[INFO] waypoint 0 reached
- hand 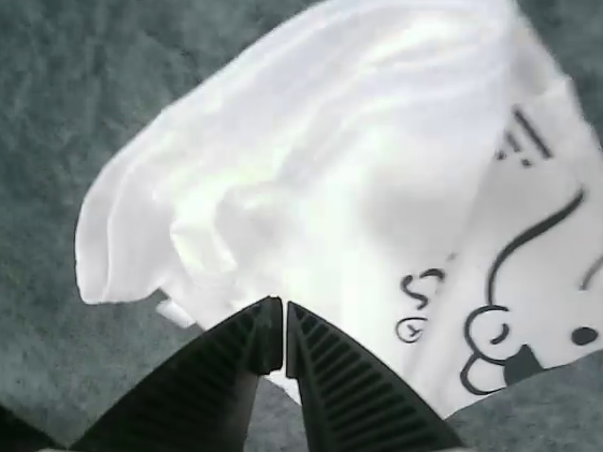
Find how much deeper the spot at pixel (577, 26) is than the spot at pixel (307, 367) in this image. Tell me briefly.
3.7 centimetres farther.
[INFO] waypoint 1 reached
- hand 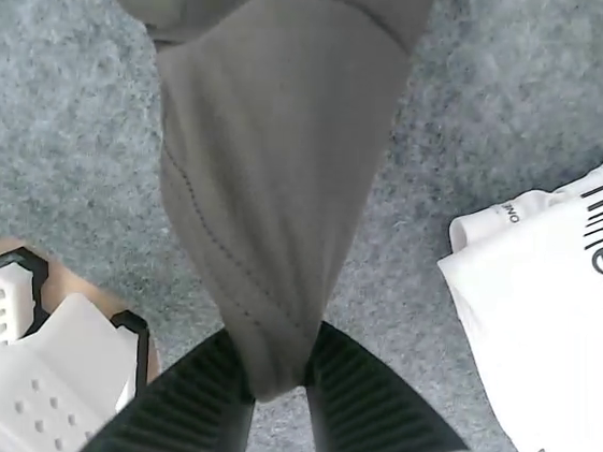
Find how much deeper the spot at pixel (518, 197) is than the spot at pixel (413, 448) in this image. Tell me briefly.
by 12.9 centimetres
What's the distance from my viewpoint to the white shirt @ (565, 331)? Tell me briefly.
Roughly 21.3 centimetres from the viewpoint.
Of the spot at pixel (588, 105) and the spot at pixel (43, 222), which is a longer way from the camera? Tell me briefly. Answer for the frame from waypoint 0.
The more distant is the spot at pixel (43, 222).
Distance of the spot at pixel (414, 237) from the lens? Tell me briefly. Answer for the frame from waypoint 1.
I'd say 22.6 centimetres.
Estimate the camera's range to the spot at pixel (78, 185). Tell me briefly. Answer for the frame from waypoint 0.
Estimated at 18.0 centimetres.
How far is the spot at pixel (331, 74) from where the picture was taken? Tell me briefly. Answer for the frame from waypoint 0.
Estimated at 14.5 centimetres.
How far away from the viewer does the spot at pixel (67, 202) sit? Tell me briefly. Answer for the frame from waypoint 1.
Roughly 21.3 centimetres.
